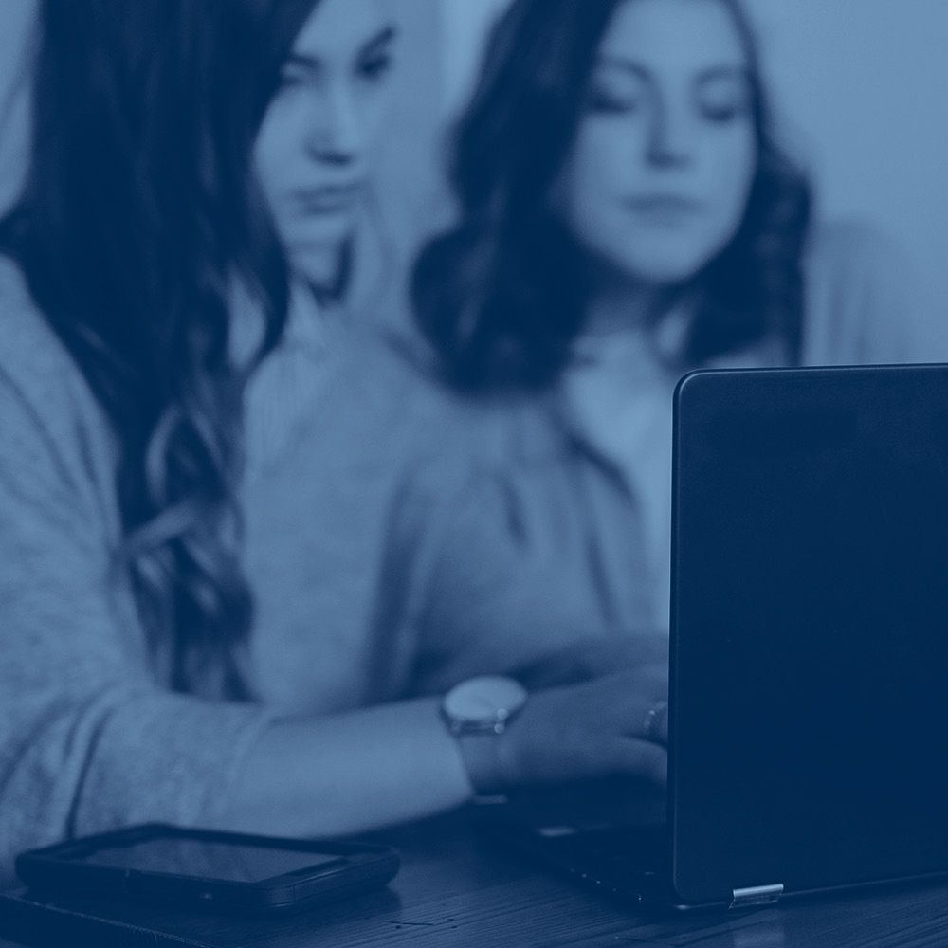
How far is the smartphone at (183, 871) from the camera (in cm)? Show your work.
Edge pixels: (21, 854), (380, 885)
Actual span parallel to the image plane ≈ 14.0 cm
Span in pixels = √((380 − 21)² + (885 − 854)²) = 360 px
Focal length ≈ 3820 px
Depth = focal length × actual span ÷ span in pixels = 3820 × 14.0 ÷ 360 = 148.6 cm
